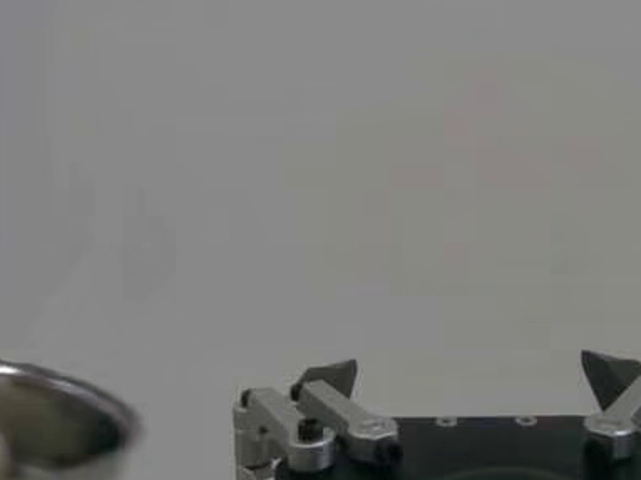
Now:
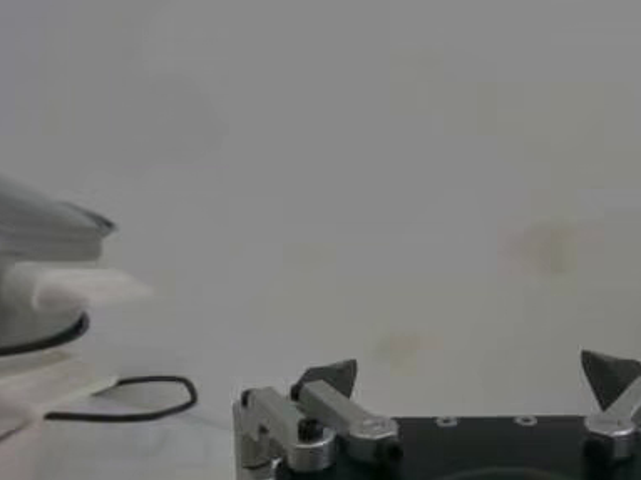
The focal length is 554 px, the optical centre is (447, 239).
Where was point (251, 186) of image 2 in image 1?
[308, 333]
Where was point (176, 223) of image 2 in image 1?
[235, 374]
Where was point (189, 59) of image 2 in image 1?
[248, 207]
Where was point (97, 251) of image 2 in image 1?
[112, 477]
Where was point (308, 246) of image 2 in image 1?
[367, 396]
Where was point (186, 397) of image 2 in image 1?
out of view
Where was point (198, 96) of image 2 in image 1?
[256, 243]
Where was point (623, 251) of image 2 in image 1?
out of view
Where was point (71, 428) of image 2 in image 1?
out of view
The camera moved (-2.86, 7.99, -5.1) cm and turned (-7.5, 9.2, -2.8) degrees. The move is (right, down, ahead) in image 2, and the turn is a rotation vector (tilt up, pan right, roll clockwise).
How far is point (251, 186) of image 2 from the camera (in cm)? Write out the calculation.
In image 1: (308, 333)
Lens distortion: small
Corrected for the turn = (308, 333) rotated by (7.5, -9.2, 2.8) degrees = (208, 253)
Disparity in y = 253 − 186 = 67 px
Pixels from centre = 253 − 239 = 14 px
Depth = (focal length × move down − pixels from centre × move ahead) ÷ disparity = (554 × 7.99 − 14 × (-5.1)) ÷ 67 = (4426.46 − (-71.4)) ÷ 67 = 4497.86 ÷ 67 = 67.1 cm
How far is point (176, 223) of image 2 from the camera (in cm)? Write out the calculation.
In image 1: (235, 374)
Lens distortion: small
Corrected for the turn = (235, 374) rotated by (7.5, -9.2, 2.8) degrees = (127, 293)
Disparity in y = 293 − 223 = 70 px
Pixels from centre = 293 − 239 = 54 px
Depth = (focal length × move down − pixels from centre × move ahead) ÷ disparity = (554 × 7.99 − 54 × (-5.1)) ÷ 70 = (4426.46 − (-275.4)) ÷ 70 = 4701.86 ÷ 70 = 67.2 cm
